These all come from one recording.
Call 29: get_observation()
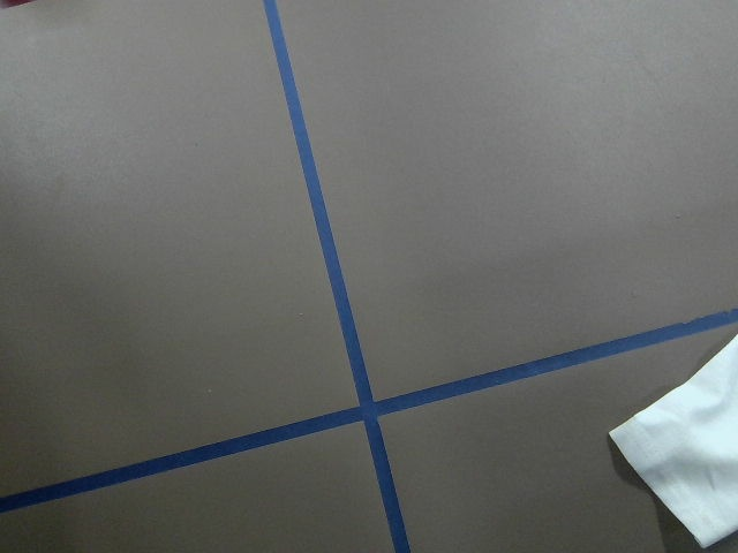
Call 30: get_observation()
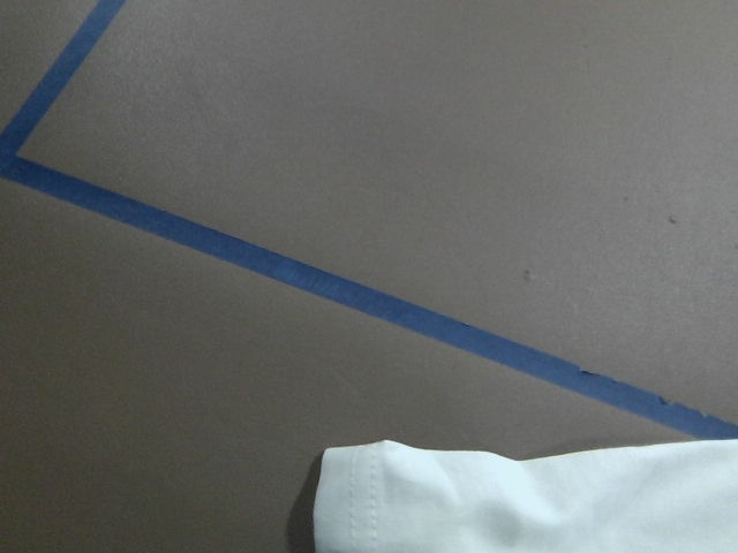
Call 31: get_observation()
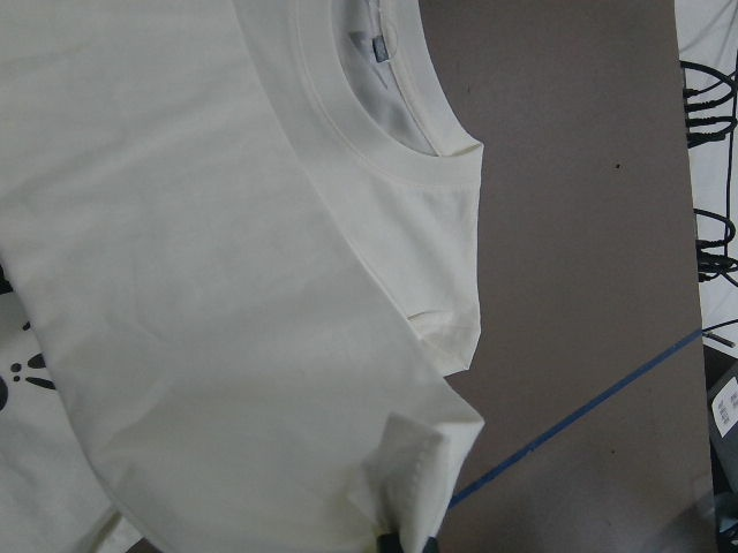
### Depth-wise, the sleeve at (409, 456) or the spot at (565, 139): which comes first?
the sleeve at (409, 456)

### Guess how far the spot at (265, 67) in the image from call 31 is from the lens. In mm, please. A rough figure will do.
298 mm

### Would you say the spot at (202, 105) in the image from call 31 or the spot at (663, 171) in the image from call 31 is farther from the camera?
the spot at (663, 171) in the image from call 31

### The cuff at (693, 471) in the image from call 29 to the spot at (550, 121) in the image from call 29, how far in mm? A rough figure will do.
267 mm

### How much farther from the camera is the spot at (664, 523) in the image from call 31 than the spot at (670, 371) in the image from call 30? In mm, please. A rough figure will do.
433 mm

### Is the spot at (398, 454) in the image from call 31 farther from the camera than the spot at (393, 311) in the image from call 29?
no

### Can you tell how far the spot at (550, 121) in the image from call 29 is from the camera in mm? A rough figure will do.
418 mm

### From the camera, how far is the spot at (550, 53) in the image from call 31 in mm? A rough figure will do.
377 mm

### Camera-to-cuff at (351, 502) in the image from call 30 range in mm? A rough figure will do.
164 mm

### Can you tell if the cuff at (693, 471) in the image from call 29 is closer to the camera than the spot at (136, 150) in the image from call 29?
yes

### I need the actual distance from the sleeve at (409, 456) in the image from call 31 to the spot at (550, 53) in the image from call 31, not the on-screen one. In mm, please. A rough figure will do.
329 mm

